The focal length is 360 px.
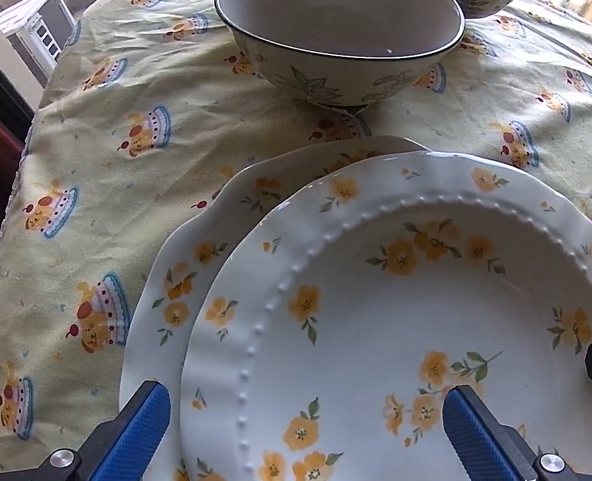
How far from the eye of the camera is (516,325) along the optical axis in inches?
5.35

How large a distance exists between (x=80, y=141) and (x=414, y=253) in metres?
0.21

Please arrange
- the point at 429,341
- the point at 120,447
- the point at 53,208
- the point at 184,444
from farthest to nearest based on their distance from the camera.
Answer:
the point at 53,208, the point at 429,341, the point at 184,444, the point at 120,447

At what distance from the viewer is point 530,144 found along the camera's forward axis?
0.638 feet

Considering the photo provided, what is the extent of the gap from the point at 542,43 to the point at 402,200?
0.30 meters

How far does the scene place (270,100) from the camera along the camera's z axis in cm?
20.6

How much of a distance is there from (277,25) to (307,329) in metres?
0.16

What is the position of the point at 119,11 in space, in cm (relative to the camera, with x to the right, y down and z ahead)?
(-15.9, -21.5, 24.7)

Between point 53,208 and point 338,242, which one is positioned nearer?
point 338,242

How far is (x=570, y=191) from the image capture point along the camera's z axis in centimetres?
18.7

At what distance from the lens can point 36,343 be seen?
0.479 feet

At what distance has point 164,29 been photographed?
0.790ft

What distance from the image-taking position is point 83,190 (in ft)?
0.61

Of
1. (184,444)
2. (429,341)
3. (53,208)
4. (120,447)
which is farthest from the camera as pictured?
(53,208)

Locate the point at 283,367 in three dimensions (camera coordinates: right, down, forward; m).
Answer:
(-0.005, 0.046, 0.125)

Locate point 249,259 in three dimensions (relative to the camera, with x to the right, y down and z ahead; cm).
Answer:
(-1.7, 0.7, 13.1)

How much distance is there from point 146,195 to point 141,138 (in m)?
0.04

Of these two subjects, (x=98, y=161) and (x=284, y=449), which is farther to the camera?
(x=98, y=161)

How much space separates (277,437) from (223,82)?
0.20 meters

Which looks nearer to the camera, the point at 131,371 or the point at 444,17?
the point at 131,371

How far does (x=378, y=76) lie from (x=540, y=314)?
12.8 centimetres

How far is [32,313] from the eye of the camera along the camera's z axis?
152 mm

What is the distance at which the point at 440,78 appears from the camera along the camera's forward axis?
0.723ft
